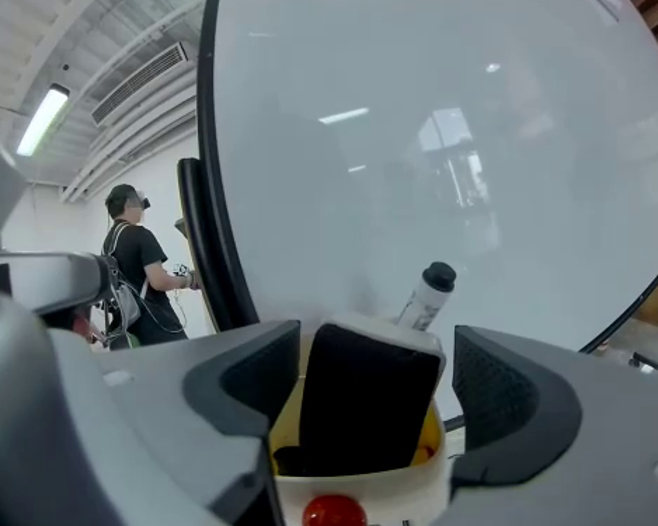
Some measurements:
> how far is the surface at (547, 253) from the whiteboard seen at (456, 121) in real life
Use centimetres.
approximately 15.9 cm
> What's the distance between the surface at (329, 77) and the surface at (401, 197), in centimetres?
approximately 12.0 cm
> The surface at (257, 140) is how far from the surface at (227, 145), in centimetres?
approximately 2.8 cm
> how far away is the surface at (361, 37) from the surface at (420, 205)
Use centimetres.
approximately 16.6 cm
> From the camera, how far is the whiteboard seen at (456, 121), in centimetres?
approximately 12.8 cm
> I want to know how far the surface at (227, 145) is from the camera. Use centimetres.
approximately 15.9 cm
